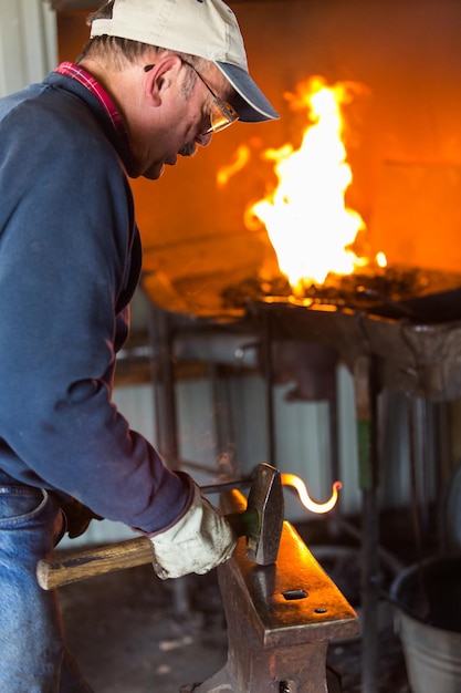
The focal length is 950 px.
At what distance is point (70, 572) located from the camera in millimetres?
1645

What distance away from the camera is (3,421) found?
1.48 meters

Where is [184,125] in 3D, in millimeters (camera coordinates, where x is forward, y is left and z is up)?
(1690, 82, 391)

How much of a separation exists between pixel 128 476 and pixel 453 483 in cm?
197

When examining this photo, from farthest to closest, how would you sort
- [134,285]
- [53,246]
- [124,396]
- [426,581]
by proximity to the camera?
1. [124,396]
2. [426,581]
3. [134,285]
4. [53,246]

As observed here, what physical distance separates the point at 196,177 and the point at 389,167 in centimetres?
83

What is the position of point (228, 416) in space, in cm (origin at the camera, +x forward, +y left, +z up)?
(400, 1, -29)

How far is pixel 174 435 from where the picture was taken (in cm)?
357

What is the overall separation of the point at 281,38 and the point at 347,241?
0.90 m

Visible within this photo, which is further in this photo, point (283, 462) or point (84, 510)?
point (283, 462)

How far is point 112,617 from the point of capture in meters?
3.54

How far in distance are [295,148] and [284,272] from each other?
0.65 m

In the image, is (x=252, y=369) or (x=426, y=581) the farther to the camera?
(x=252, y=369)

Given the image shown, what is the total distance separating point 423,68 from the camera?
3.91 meters

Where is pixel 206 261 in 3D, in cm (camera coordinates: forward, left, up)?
(412, 11, 37)

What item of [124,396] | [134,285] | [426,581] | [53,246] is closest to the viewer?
[53,246]

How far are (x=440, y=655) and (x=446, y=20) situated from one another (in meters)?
2.42

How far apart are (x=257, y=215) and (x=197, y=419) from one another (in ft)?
3.01

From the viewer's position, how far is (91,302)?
146cm

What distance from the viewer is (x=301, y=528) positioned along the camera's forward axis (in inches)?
165

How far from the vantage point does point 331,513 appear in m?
3.62

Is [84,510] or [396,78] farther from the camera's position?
[396,78]

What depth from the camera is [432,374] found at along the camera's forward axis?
258 cm
